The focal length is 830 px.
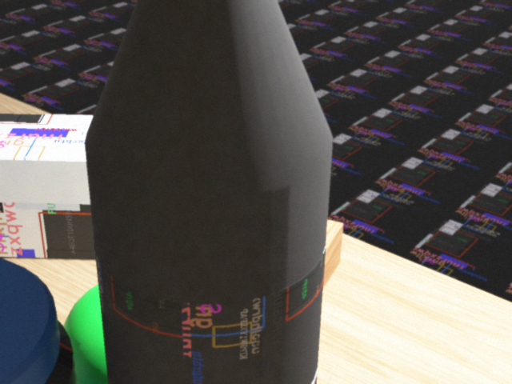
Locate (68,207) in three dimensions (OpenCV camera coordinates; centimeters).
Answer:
(-11.3, 0.9, 50.2)

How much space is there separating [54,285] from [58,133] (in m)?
0.094

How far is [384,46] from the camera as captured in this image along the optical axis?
8.544 feet

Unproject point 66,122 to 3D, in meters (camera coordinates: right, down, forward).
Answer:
(-0.121, -0.045, 0.530)

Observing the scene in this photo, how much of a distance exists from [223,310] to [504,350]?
26.0 cm

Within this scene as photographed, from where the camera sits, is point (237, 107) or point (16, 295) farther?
point (16, 295)

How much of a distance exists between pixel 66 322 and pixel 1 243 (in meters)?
0.147

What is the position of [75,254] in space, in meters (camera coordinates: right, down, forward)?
(-0.113, 0.039, 0.520)

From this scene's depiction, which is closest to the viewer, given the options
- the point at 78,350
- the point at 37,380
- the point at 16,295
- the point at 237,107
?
the point at 237,107

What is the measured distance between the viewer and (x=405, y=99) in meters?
2.253

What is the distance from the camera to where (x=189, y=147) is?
223 millimetres

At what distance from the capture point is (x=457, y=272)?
5.128 feet

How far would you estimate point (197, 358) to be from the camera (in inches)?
9.94

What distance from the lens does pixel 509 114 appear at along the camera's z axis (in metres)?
2.182

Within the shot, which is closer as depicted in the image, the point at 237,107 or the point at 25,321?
the point at 237,107

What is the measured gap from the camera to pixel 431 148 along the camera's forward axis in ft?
6.576

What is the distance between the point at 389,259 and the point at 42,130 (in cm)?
23.2

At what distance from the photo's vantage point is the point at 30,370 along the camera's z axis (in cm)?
24.0

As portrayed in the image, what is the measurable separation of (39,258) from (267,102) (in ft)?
1.099

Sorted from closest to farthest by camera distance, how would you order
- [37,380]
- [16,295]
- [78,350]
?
[37,380] < [16,295] < [78,350]

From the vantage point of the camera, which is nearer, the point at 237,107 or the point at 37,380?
the point at 237,107

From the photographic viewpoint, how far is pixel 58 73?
2.381 meters
